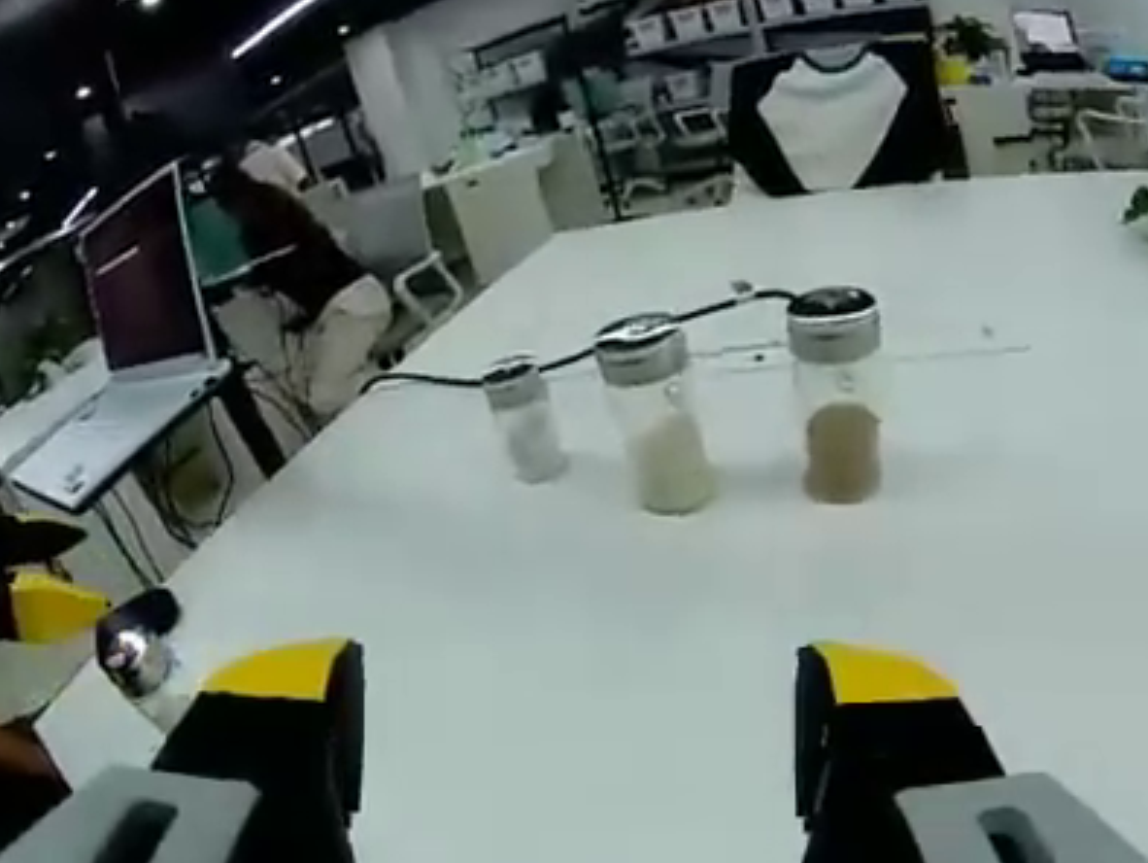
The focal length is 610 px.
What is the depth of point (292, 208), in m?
1.924
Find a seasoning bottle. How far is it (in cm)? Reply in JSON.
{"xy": [639, 354], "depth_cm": 35.5}
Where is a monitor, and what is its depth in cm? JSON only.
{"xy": [135, 252], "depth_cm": 63.3}
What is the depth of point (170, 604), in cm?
42.1
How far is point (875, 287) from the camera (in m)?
0.617
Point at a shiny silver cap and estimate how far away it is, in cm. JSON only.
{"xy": [834, 325], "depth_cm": 31.2}
